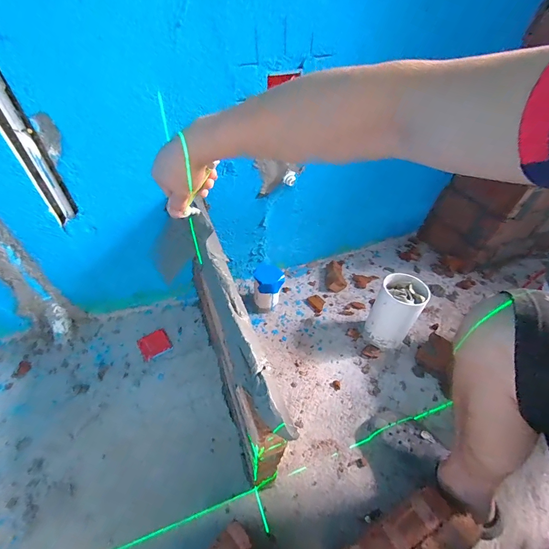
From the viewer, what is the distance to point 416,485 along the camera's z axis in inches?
22.91

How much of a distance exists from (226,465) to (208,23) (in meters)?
0.829

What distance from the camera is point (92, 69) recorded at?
0.502 metres

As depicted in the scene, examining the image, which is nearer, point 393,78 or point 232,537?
point 393,78

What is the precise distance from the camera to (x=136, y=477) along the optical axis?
0.579m

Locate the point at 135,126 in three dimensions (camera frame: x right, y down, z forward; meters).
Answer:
(-0.265, -0.279, 0.579)

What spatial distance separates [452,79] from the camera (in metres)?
0.241

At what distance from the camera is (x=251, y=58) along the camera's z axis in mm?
580

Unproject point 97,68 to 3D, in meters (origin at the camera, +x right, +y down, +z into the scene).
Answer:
(-0.291, -0.337, 0.504)

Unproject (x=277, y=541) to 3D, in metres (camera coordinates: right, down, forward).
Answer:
(0.005, 0.499, 0.540)

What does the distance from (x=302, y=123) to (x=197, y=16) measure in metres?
0.369

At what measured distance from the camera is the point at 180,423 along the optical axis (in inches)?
25.73

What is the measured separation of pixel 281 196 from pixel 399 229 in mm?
586

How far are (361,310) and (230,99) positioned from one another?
0.664 metres

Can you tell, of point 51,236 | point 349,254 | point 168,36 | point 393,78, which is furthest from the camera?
point 349,254

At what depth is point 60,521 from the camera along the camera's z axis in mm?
521

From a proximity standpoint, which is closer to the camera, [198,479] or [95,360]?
[198,479]

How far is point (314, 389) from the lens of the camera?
74.5 cm

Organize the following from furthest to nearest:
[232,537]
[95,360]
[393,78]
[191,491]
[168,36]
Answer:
[95,360], [191,491], [168,36], [232,537], [393,78]

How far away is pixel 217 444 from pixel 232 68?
761 mm

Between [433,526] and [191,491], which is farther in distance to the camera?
[191,491]

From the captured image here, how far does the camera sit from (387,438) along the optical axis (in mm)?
632

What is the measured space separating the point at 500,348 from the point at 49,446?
822 mm
